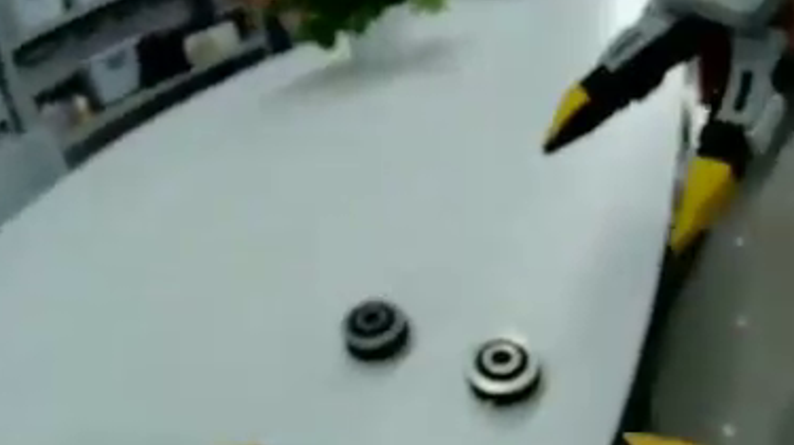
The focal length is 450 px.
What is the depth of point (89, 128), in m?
1.550
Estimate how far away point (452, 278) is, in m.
0.332
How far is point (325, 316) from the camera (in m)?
0.321
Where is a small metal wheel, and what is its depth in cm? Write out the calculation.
Pixel: (504, 371)
Opposite edges: (468, 370), (540, 370)
Span in the image = 540 - 468 = 72 px
Real span: about 4.0 cm
Depth = focal length * real span / span in the image = 450 * 4.0 / 72 = 25.0 cm
